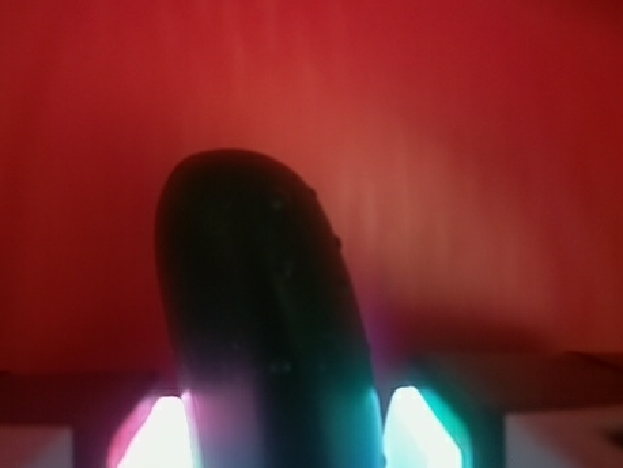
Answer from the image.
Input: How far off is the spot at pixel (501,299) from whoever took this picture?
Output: 9 centimeters
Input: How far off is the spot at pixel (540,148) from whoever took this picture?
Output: 9 centimeters
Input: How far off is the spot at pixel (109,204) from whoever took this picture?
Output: 9 centimeters
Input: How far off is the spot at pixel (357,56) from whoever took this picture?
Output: 9 centimeters
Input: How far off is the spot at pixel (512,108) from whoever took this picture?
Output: 9 centimeters
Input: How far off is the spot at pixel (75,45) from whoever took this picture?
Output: 8 centimeters
